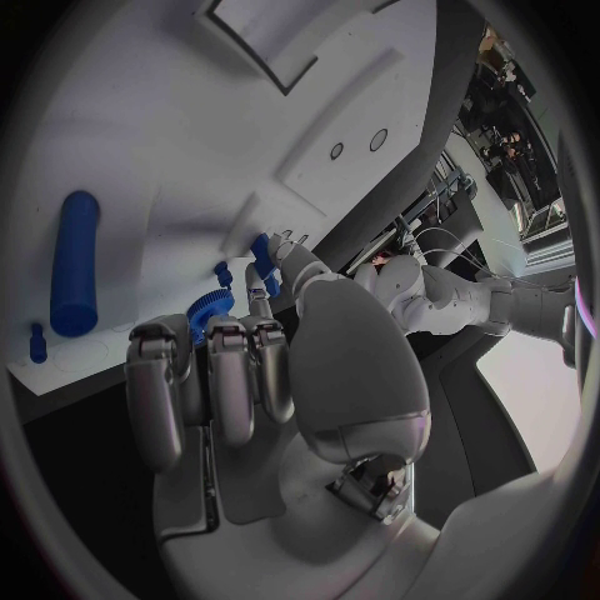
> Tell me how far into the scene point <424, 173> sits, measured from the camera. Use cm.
28.8 cm
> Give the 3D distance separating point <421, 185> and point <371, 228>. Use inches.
7.8 in
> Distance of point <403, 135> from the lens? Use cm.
12.6 cm
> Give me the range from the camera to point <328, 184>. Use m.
0.135 m
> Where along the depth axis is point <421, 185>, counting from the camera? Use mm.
359 mm
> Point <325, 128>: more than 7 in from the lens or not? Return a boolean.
false
